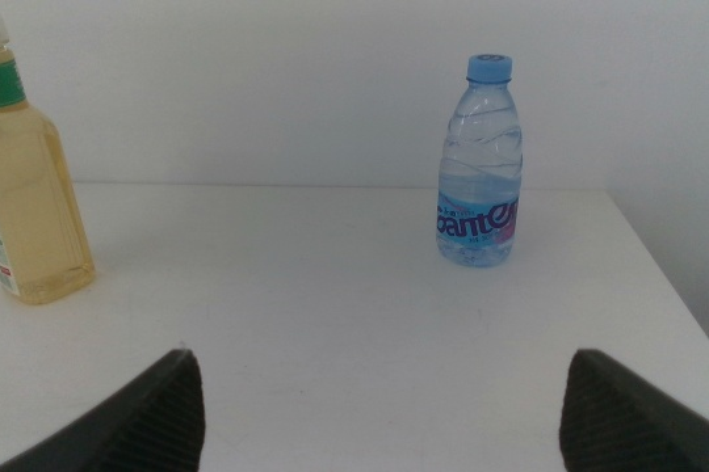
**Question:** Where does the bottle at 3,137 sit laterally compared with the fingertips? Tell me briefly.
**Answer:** Just about 23.6 cm left.

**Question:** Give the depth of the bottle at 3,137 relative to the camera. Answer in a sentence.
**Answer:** It's about 39.2 cm away.

